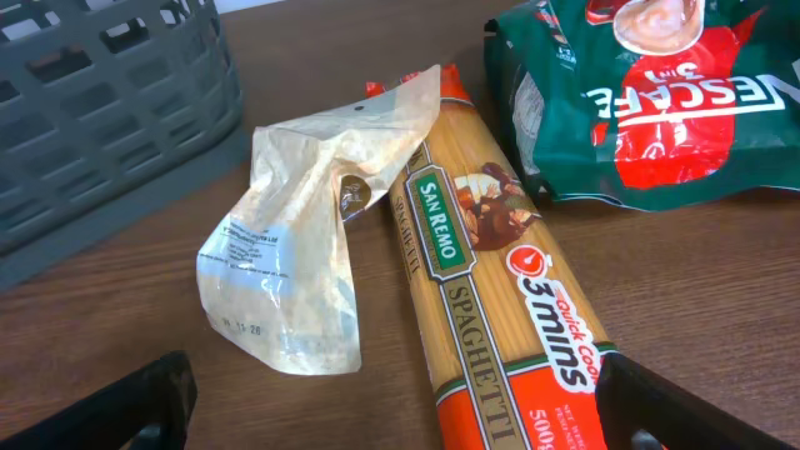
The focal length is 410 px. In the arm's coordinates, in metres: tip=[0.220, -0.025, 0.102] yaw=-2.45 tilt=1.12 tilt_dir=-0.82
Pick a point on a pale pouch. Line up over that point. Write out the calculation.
Pale pouch: pixel (331, 155)
Going straight down, the gripper lands: below the picture
Error right in the picture ≈ -0.043 m
Error up in the picture ≈ 0.139 m
Picture right, in the arm's axes = (cos(yaw), sin(yaw)) = (cos(-2.45), sin(-2.45)) = (-0.770, -0.638)
Picture up, in the arm's axes = (-sin(yaw), cos(yaw)) = (0.638, -0.770)
Move = error right * picture right + error up * picture up = -0.043 * (-0.770, -0.638) + 0.139 * (0.638, -0.770) = (0.122, -0.080) m
New position = tip + move = (0.220, -0.025) + (0.122, -0.080) = (0.342, -0.105) m
Length of the move = sqrt(0.122^2 + (-0.080)^2) = 0.146 m
Lined up before the move (within 0.02 m)? 0.146 >= 0.02, so no
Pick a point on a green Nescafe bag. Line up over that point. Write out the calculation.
Green Nescafe bag: pixel (643, 131)
Going straight down, the gripper lands: below the picture
Error right in the picture ≈ 0.133 m
Error up in the picture ≈ 0.153 m
Picture right, in the arm's axes = (cos(yaw), sin(yaw)) = (cos(-2.45), sin(-2.45)) = (-0.770, -0.638)
Picture up, in the arm's axes = (-sin(yaw), cos(yaw)) = (0.638, -0.770)
Move = error right * picture right + error up * picture up = 0.133 * (-0.770, -0.638) + 0.153 * (0.638, -0.770) = (-0.005, -0.203) m
New position = tip + move = (0.220, -0.025) + (-0.005, -0.203) = (0.215, -0.228) m
Length of the move = sqrt((-0.005)^2 + (-0.203)^2) = 0.203 m
Lined up before the move (within 0.02 m)? 0.203 >= 0.02, so no
